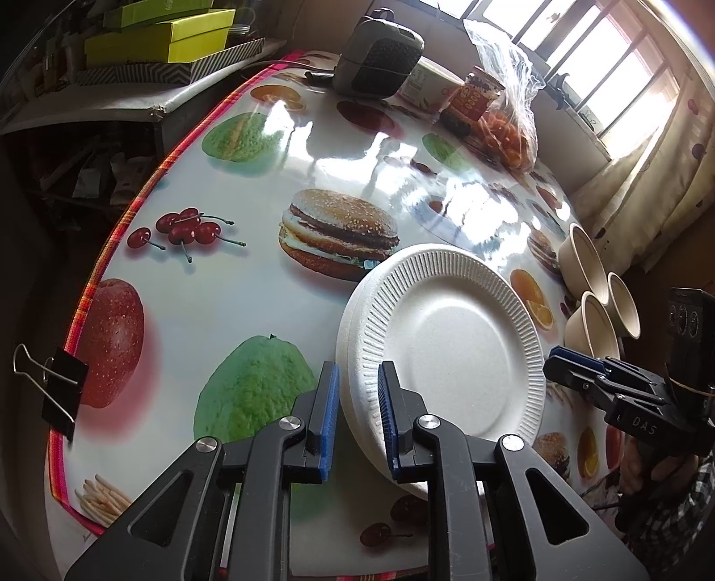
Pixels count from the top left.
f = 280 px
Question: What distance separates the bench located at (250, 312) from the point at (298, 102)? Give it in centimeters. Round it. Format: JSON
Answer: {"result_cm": 28}

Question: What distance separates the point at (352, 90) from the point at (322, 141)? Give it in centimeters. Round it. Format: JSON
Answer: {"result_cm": 15}

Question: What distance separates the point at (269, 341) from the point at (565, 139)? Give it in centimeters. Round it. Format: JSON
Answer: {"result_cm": 93}

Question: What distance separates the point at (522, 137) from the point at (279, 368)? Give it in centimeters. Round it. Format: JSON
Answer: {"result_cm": 57}

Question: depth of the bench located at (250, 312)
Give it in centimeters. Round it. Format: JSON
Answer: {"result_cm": 15}

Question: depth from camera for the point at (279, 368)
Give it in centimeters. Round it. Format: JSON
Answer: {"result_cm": 14}

